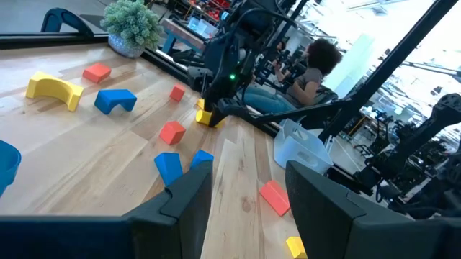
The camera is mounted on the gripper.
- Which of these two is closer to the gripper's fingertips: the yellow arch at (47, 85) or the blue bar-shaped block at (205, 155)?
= blue bar-shaped block
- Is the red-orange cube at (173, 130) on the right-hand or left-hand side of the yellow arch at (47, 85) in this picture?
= right
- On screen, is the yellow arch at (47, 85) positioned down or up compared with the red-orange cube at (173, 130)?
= up
